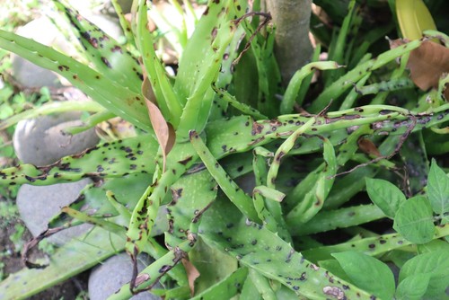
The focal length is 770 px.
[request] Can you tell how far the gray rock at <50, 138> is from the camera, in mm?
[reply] 1437 mm
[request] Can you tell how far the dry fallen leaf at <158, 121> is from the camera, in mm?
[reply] 960 mm
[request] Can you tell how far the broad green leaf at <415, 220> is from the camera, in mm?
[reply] 950 mm
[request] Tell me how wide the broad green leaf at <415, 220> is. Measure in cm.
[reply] 4.9 cm
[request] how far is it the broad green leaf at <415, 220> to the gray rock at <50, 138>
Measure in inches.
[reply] 29.5 in
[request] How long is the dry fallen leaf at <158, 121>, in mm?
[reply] 118 mm
